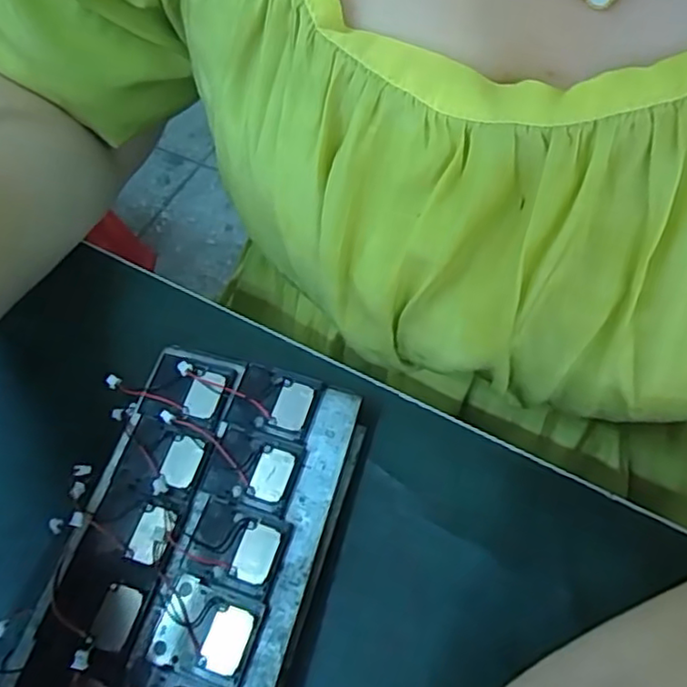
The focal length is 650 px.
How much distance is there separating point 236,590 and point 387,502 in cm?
6.0

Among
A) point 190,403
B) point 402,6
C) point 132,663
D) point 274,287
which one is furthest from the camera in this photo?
point 274,287

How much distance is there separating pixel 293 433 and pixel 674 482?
205 millimetres

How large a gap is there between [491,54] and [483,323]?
0.260 ft

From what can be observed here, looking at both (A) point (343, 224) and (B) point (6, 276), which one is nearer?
(A) point (343, 224)

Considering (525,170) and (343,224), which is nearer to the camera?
(525,170)

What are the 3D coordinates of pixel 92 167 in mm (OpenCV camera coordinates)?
(-116, -83, 295)

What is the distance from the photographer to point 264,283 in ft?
1.309

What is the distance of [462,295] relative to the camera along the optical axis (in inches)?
7.80

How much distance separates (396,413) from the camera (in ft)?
0.839

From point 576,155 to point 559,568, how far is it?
13.7 centimetres

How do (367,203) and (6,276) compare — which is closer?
(367,203)

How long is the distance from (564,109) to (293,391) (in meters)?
0.135

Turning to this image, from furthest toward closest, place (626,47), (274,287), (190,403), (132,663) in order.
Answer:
(274,287) → (190,403) → (132,663) → (626,47)

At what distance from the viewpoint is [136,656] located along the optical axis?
0.211 meters

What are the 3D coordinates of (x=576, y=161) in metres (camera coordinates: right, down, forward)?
(0.059, -0.047, 0.159)

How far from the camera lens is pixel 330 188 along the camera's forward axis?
195 millimetres

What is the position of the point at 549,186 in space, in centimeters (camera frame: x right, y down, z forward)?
(5.4, -4.2, 16.3)

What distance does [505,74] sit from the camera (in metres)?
0.181

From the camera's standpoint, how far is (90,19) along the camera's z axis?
23.9cm

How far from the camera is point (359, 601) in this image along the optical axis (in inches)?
9.08

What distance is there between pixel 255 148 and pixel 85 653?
162 mm

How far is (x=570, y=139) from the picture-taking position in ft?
0.519
